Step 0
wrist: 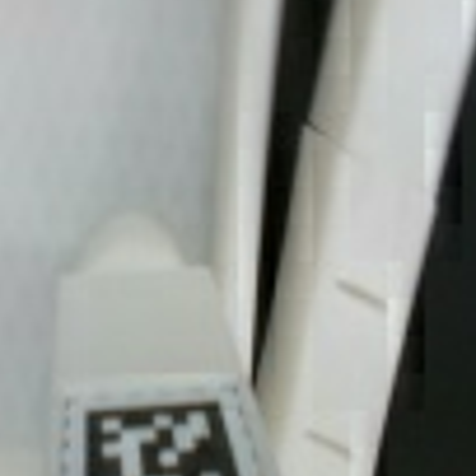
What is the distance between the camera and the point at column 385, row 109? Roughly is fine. 16 centimetres.
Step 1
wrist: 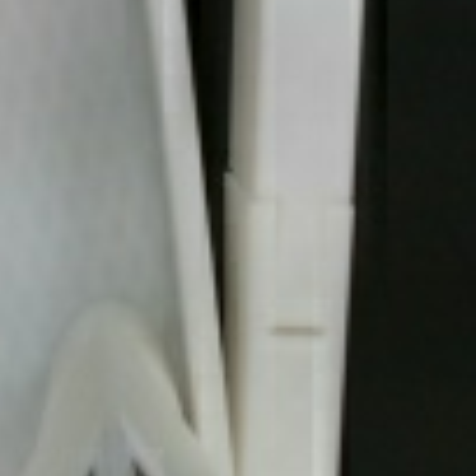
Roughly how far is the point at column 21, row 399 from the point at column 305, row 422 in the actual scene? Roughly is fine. 7 centimetres.
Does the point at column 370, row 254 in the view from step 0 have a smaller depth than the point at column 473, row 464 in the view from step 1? Yep.
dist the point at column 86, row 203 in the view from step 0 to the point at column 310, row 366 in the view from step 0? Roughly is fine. 6 centimetres.
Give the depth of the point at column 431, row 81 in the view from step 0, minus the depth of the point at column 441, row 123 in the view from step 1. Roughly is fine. -3 centimetres.
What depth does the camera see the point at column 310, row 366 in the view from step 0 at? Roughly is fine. 16 centimetres.
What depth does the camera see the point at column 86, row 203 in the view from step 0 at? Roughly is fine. 18 centimetres.
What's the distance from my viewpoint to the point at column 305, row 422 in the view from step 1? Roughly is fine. 16 centimetres.
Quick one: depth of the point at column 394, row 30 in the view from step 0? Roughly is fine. 16 centimetres.
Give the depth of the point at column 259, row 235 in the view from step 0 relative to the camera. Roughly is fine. 18 centimetres.
